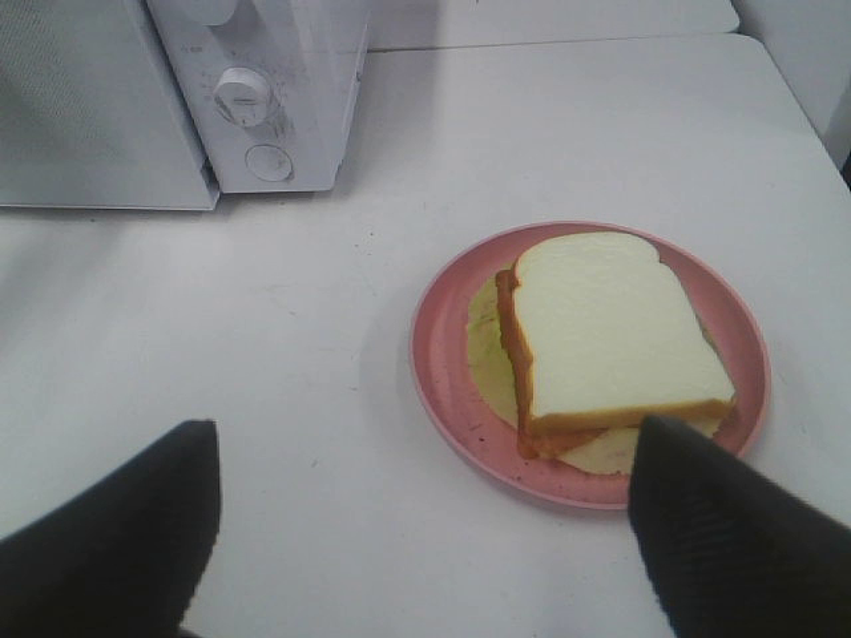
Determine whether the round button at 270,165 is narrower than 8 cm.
yes
